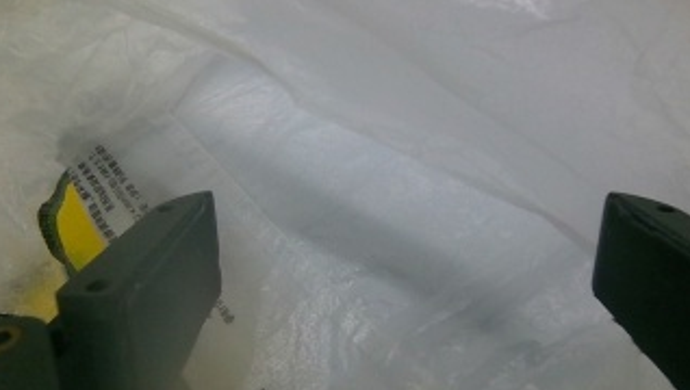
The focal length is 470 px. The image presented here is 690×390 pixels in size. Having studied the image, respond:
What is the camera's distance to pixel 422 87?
20.8 centimetres

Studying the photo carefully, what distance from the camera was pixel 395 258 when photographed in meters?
0.160

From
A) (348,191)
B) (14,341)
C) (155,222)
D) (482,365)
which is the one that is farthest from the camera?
(348,191)

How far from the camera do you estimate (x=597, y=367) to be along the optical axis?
140mm

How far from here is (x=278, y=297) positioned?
6.17 inches

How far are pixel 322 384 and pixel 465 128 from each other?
113mm

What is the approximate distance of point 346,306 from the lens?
15.3cm

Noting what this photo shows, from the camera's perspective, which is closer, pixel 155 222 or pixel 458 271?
pixel 155 222

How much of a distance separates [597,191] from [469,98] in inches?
2.55

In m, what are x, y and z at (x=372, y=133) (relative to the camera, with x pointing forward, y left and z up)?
(0.192, -0.011, 0.025)

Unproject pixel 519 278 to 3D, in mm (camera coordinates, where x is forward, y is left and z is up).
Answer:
(154, -58, -28)

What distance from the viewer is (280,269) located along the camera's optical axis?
16.2cm

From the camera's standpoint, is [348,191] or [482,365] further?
[348,191]

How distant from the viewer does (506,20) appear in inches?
9.09

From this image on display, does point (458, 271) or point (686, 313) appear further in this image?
point (458, 271)

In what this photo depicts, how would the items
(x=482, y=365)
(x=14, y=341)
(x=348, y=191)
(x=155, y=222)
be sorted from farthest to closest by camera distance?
(x=348, y=191), (x=482, y=365), (x=155, y=222), (x=14, y=341)

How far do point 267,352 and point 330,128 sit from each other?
9.1cm

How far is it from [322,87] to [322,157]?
3.9 centimetres

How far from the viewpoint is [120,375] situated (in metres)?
0.061

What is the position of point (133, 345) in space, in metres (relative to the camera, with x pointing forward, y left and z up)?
(0.062, 0.027, -0.019)

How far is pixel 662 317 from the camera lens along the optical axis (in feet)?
0.252

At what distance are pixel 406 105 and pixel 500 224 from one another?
2.66 inches

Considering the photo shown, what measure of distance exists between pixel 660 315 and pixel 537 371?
7.0cm
